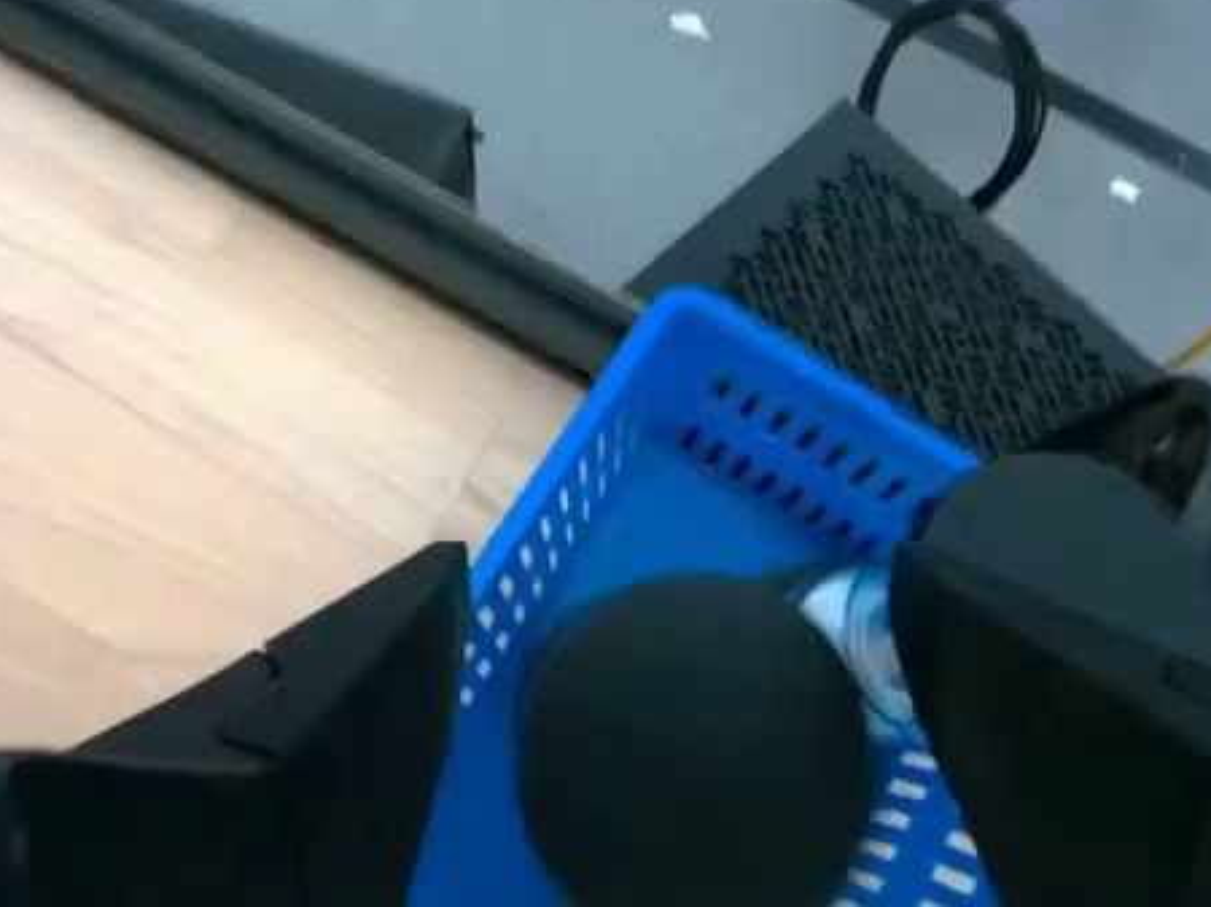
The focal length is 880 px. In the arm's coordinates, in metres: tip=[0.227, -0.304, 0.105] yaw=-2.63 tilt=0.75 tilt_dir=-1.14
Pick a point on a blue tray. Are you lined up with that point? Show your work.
Blue tray: pixel (736, 464)
Going straight down, the gripper lands at: (666, 588)
Offset right in the image ≈ 0.031 m
Offset up in the image ≈ 0.047 m
Image right, in the arm's axes = (cos(yaw), sin(yaw)) = (cos(-2.63), sin(-2.63)) = (-0.872, -0.490)
Image up, in the arm's axes = (-sin(yaw), cos(yaw)) = (0.490, -0.872)
Move = offset right * image right + offset up * image up = 0.031 * (-0.872, -0.490) + 0.047 * (0.490, -0.872) = (-0.004, -0.056) m
Target = tip + move = (0.227, -0.304) + (-0.004, -0.056) = (0.223, -0.360) m
Length of the move = sqrt((-0.004)^2 + (-0.056)^2) = 0.056 m
Lined up (within 0.02 m)? 0.056 >= 0.02, so no
